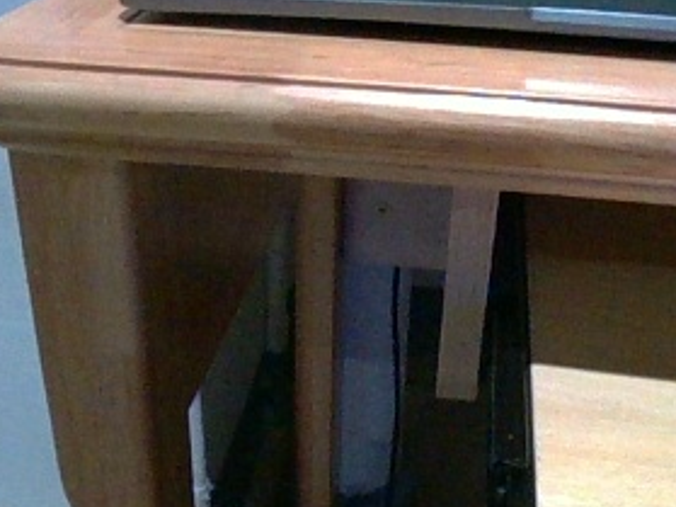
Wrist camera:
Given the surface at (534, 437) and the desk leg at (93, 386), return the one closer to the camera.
the surface at (534, 437)
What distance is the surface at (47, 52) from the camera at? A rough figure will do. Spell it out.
twenty-eight centimetres
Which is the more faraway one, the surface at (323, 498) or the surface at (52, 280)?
the surface at (323, 498)
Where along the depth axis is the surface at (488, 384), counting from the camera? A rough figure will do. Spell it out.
thirty centimetres
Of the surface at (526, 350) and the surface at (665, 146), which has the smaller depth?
the surface at (665, 146)
